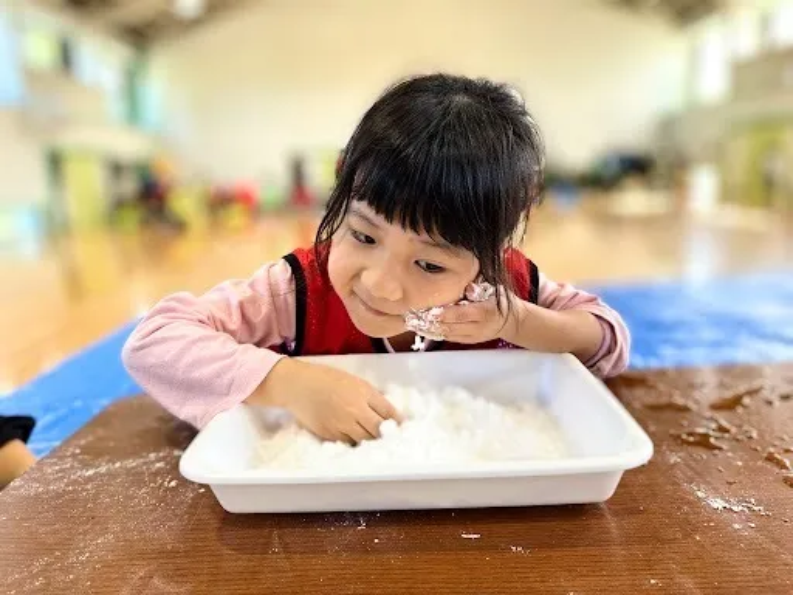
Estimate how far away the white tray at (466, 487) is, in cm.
41.8
